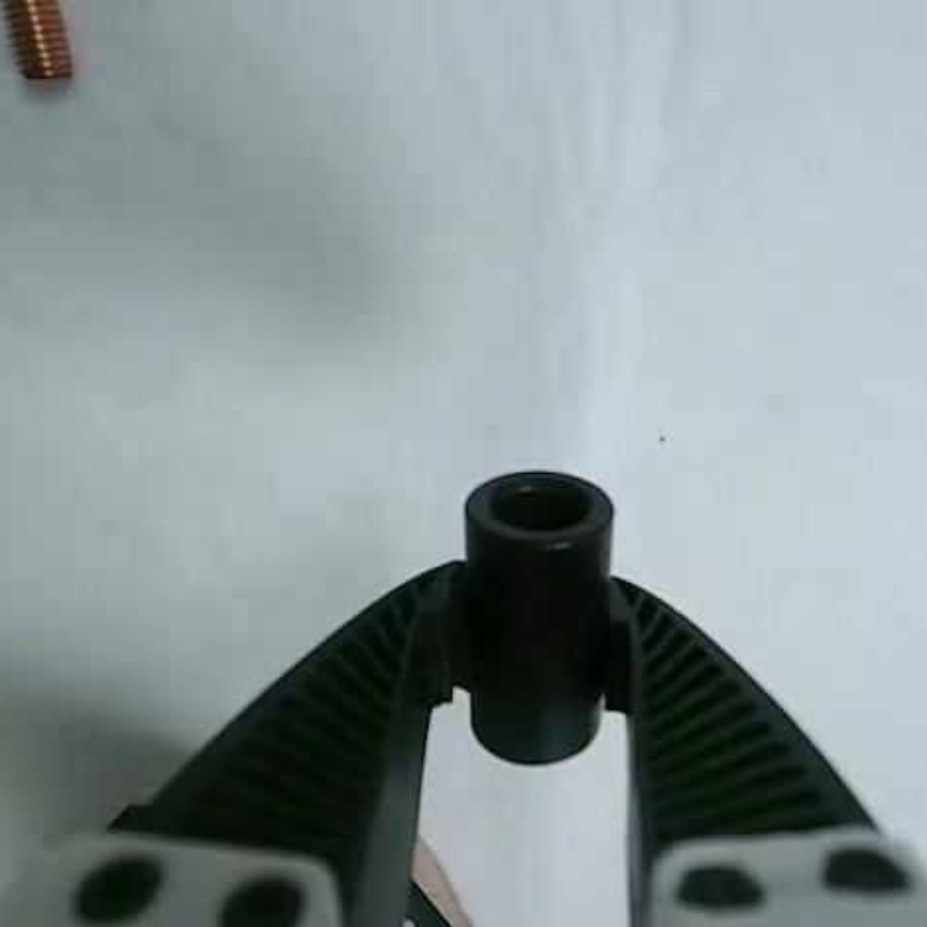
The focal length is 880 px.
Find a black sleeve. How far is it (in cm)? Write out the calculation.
Pixel: (542, 613)
Edge pixels: (520, 762), (547, 472)
Size in pixels = √((547 − 520)² + (762 − 472)²) = 291 px
Physical size ≈ 4.5 cm
Depth = focal length × physical size ÷ size in pixels = 880 × 4.5 ÷ 291 = 13.6 cm
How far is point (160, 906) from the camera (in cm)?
7.1
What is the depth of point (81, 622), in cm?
21.2
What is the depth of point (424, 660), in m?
0.12
